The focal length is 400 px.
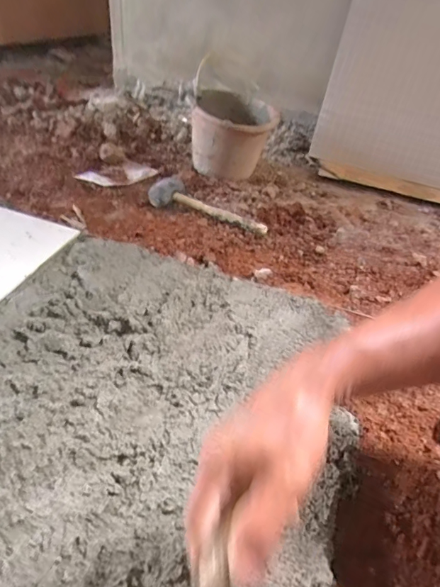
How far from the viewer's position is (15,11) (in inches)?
77.35

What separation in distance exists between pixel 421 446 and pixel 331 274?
1.338ft

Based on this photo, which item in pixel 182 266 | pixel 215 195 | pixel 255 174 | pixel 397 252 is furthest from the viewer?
pixel 255 174

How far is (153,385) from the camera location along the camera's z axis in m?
0.60

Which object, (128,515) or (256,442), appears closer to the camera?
(256,442)

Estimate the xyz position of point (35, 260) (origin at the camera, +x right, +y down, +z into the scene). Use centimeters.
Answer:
(-36.2, -6.4, 77.9)

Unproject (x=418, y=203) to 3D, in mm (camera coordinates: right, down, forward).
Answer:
(592, -270, 1183)

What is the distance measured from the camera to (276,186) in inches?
45.56

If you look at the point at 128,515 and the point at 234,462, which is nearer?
the point at 234,462

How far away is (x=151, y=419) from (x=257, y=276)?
15.61 inches

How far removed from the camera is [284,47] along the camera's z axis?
1.44 m

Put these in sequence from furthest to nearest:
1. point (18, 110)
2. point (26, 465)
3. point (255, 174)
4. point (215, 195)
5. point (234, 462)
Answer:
point (18, 110) → point (255, 174) → point (215, 195) → point (26, 465) → point (234, 462)

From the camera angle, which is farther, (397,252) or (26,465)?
(397,252)

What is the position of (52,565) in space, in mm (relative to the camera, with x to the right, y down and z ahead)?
(-177, 288, 423)

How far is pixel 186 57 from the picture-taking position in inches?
60.37

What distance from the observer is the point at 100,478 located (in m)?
0.49

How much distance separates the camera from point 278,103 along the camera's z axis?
4.707ft

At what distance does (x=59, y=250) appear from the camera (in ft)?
2.69

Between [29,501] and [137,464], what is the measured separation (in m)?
0.13

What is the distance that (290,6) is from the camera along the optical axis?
1.27 meters

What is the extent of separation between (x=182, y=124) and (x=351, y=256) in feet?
2.88

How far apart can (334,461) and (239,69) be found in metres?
1.30

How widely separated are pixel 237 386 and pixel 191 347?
10.6 centimetres
